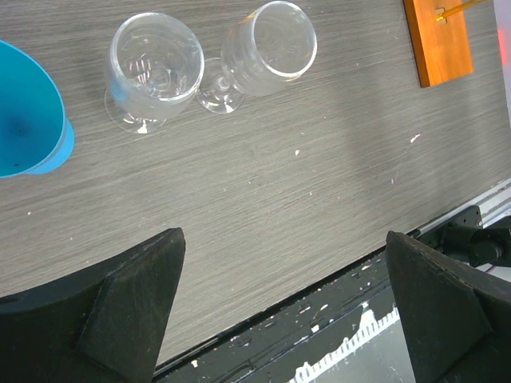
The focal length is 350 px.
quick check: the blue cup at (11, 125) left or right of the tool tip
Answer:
Left.
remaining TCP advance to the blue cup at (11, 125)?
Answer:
Approximately 149mm.
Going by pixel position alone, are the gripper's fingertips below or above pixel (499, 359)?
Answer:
Above.
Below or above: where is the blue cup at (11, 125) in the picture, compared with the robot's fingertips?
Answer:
Above.
